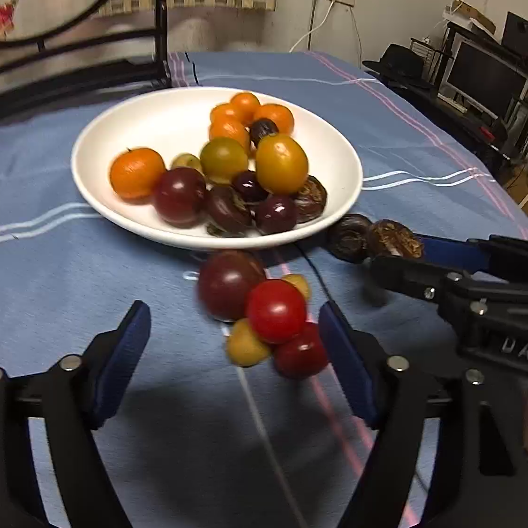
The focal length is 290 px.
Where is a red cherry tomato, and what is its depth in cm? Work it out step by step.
Location: (277, 310)
Edges: (251, 327), (302, 293)
Apparent size = √((302 − 251)² + (327 − 293)²) = 61 px
Real size ≈ 2.8 cm
Distance from the camera = focal length × real size ÷ apparent size = 290 × 2.8 ÷ 61 = 13.3 cm
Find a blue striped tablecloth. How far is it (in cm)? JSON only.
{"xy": [17, 281], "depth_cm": 16.3}
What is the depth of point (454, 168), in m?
0.30
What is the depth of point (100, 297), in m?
0.17
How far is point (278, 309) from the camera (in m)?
0.13
